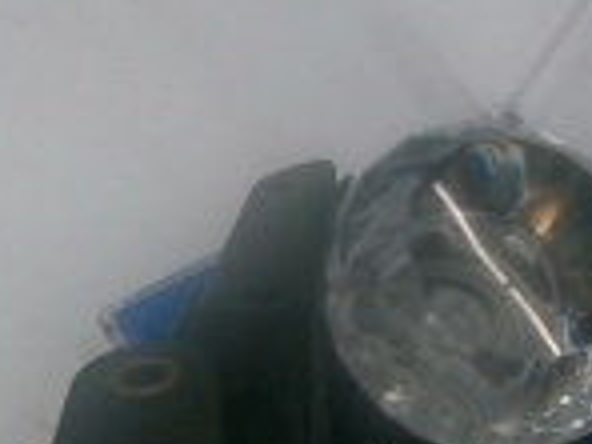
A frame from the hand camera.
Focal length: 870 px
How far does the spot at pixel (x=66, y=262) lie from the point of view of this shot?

Maybe 17.3cm.

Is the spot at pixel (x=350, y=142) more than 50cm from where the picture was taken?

no

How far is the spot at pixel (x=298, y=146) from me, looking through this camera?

Approximately 18.5cm.

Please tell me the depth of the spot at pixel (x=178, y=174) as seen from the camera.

The spot at pixel (x=178, y=174) sits about 18.2cm away.

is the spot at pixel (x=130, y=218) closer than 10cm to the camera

no

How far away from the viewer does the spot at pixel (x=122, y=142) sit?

Roughly 18.5cm.

